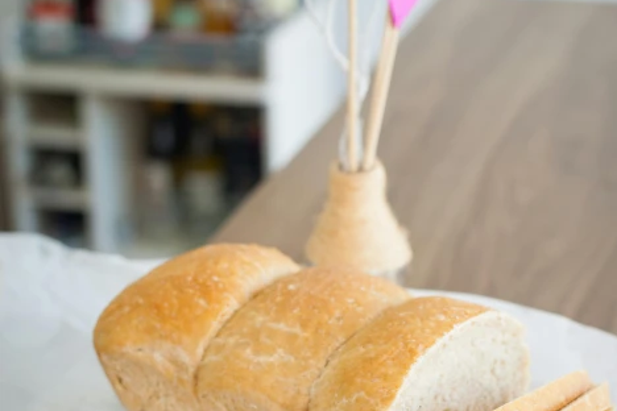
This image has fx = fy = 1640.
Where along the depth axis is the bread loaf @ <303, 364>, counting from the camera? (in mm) 859
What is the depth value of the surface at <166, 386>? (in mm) 894
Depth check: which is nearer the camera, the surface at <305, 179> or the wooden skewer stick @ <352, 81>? wooden skewer stick @ <352, 81>
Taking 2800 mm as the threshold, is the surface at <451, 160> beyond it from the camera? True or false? false
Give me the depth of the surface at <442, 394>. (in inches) 33.8
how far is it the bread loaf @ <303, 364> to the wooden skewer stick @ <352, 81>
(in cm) 19.2
